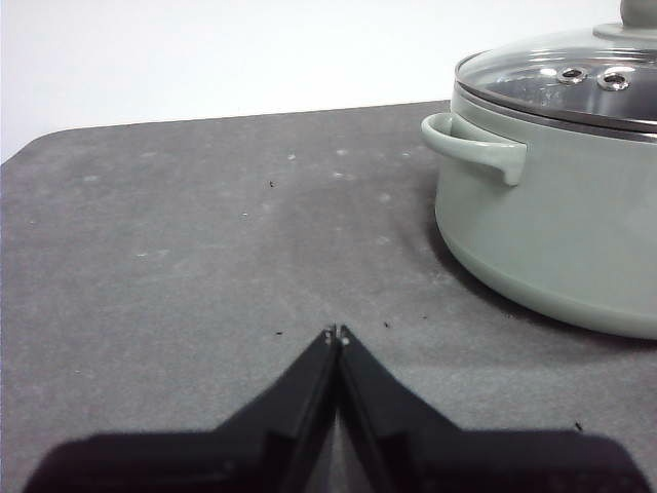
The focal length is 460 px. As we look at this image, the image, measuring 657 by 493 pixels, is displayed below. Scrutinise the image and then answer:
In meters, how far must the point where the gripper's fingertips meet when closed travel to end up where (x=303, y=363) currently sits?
0.028

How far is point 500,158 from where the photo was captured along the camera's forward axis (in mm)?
260

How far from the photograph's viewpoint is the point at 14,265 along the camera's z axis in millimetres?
396

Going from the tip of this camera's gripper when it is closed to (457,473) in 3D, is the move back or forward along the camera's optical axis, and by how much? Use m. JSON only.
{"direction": "back", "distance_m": 0.081}

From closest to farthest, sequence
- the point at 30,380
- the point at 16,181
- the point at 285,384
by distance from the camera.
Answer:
the point at 285,384, the point at 30,380, the point at 16,181

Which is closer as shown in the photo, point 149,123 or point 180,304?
point 180,304

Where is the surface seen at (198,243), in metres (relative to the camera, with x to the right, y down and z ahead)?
(-0.123, -0.003, 0.417)

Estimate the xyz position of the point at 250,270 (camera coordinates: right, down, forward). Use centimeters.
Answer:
(-6.9, 1.9, 37.9)

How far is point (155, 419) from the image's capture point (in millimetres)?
258

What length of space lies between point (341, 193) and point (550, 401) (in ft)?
0.988

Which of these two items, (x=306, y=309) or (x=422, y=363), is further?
(x=306, y=309)

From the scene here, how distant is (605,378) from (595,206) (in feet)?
0.333

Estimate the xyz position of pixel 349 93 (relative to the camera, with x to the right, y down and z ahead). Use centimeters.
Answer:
(2.2, -25.3, 77.1)

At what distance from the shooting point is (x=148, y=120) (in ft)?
2.415

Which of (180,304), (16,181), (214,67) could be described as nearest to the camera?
(180,304)

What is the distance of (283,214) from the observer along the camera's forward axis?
1.513ft

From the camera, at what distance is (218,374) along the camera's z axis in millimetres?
284

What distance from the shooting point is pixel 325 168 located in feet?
1.826

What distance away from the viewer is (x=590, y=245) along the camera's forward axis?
0.829 ft

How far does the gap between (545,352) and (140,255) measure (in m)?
0.325

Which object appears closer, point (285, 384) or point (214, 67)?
point (285, 384)

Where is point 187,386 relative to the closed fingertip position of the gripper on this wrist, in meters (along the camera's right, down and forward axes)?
(-0.088, 0.056, 0.144)

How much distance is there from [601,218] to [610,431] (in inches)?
4.32

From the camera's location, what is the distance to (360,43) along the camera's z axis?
28.85 inches

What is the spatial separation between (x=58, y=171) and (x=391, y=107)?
1.604ft

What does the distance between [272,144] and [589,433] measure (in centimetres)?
51.2

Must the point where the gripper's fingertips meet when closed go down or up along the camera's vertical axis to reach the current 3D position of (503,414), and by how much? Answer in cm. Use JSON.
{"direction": "down", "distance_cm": 6.3}
